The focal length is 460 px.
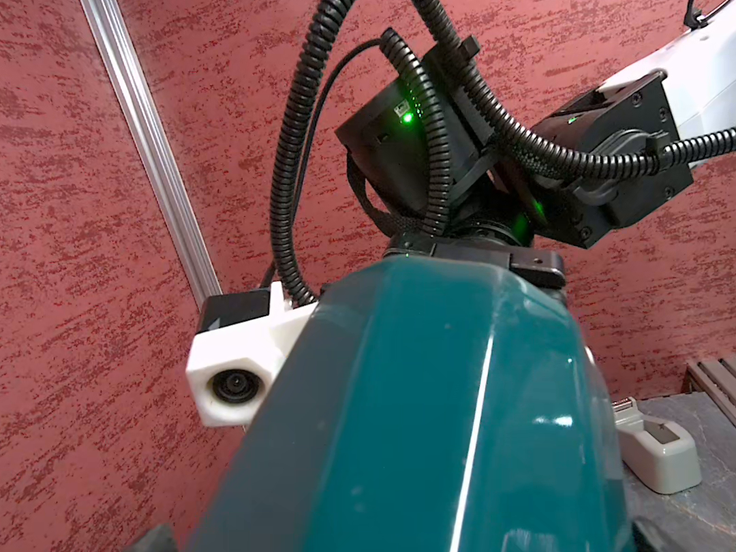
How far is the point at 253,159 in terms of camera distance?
2.412ft

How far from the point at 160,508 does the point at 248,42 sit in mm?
622

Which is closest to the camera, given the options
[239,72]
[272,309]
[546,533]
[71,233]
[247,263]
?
[546,533]

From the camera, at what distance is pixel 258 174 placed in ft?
2.431

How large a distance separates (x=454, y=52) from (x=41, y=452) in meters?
0.554

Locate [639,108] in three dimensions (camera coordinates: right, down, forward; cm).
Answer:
(13.1, -7.6, 21.4)

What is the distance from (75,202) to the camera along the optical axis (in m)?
0.608

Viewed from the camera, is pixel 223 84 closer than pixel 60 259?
No

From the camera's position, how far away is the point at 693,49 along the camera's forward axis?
0.753 feet

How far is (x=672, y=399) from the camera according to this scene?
0.612 m

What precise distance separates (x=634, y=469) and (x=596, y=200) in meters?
0.441

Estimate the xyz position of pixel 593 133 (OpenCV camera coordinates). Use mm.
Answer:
(108, -64, 213)

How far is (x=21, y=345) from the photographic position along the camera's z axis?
506mm

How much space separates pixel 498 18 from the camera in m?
0.607

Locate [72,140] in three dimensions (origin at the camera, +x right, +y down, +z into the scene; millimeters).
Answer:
(-379, -164, 623)

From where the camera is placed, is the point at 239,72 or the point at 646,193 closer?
the point at 646,193

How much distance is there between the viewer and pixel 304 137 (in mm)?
167

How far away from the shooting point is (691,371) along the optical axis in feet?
2.155

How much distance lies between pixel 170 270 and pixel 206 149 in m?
0.188

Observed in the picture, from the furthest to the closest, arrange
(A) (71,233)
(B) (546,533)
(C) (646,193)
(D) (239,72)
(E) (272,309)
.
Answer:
1. (D) (239,72)
2. (A) (71,233)
3. (C) (646,193)
4. (E) (272,309)
5. (B) (546,533)

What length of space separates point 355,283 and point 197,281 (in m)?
0.731

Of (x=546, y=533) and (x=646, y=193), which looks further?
(x=646, y=193)

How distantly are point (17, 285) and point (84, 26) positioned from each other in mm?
382
